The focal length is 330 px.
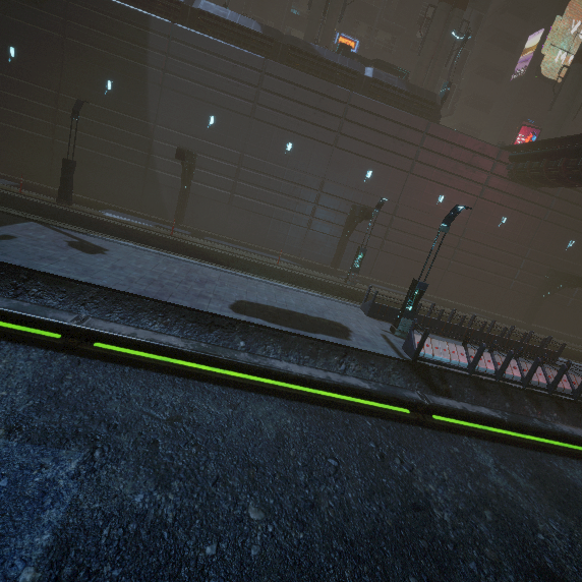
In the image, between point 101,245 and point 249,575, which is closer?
point 249,575

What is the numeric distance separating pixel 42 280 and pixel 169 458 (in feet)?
22.5

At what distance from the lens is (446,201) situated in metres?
25.1

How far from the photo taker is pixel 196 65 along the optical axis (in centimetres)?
2054

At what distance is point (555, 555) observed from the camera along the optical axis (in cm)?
694

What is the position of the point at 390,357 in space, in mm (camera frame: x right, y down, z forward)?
(3468, 2325, 11541)

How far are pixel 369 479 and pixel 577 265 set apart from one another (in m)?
31.0

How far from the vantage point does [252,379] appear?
30.0ft

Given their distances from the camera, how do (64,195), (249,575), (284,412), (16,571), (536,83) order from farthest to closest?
(536,83)
(64,195)
(284,412)
(249,575)
(16,571)

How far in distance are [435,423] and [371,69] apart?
2319cm

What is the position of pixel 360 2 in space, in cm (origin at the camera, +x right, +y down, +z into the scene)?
(641, -2666, 2967)

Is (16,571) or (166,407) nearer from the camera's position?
(16,571)

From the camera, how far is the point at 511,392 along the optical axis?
40.9 feet

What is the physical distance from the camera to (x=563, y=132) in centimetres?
2858

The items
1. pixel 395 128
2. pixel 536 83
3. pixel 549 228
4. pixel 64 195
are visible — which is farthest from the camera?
pixel 536 83

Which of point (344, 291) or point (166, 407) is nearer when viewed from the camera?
point (166, 407)

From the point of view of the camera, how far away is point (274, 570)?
16.3 ft

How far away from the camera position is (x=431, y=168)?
24.1 m

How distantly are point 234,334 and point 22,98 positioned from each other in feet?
73.6

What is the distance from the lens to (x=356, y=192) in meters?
24.0

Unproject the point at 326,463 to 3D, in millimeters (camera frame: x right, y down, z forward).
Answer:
(771, 3822, 7324)

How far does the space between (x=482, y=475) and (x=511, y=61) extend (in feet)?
141

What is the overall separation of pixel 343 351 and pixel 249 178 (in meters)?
16.1
